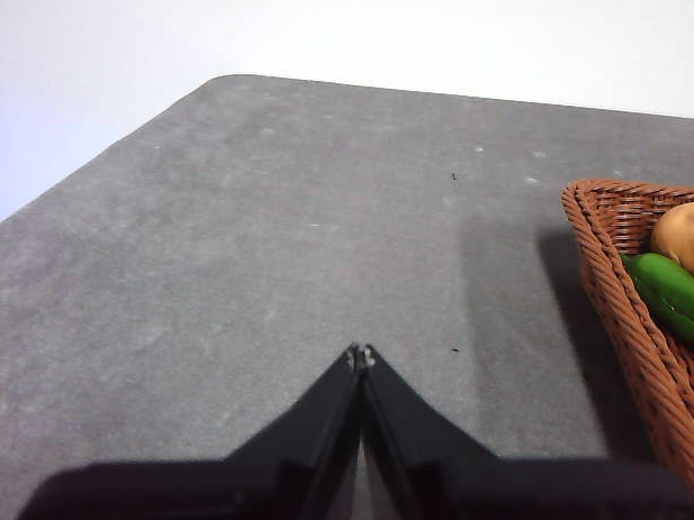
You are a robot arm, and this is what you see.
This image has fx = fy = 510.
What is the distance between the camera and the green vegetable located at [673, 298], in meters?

0.289 m

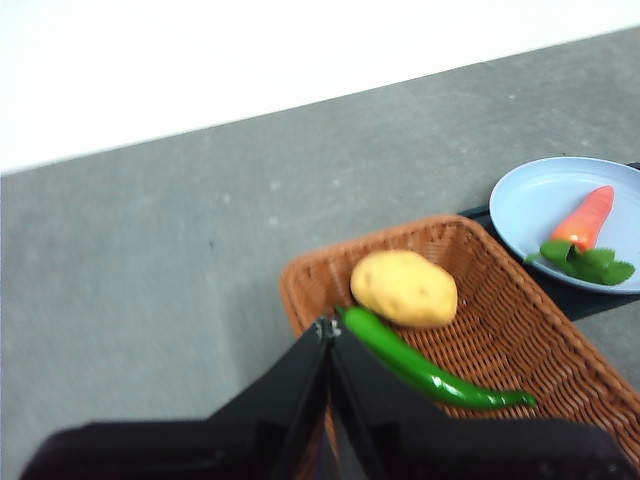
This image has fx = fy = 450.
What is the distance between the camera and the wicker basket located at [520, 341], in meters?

0.369 m

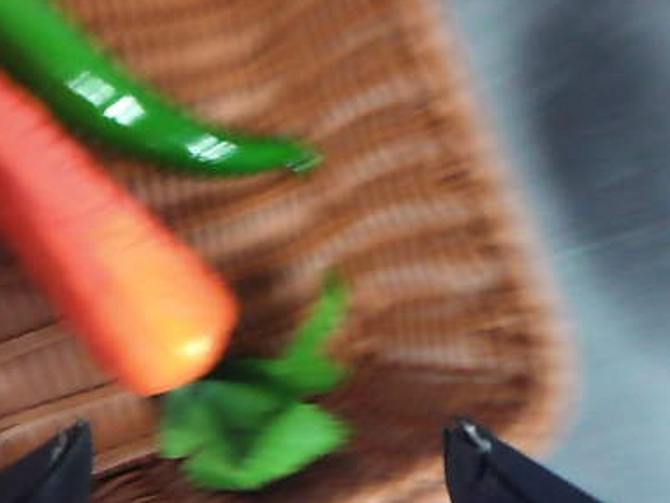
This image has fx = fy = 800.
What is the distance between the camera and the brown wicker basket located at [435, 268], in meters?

0.261 m

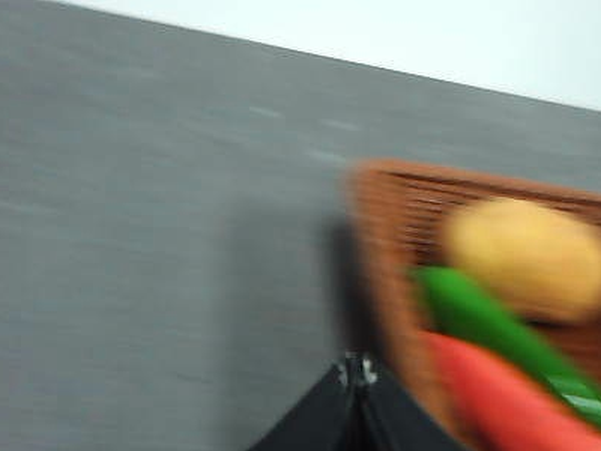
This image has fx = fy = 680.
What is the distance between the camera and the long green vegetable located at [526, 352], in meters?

0.303 m

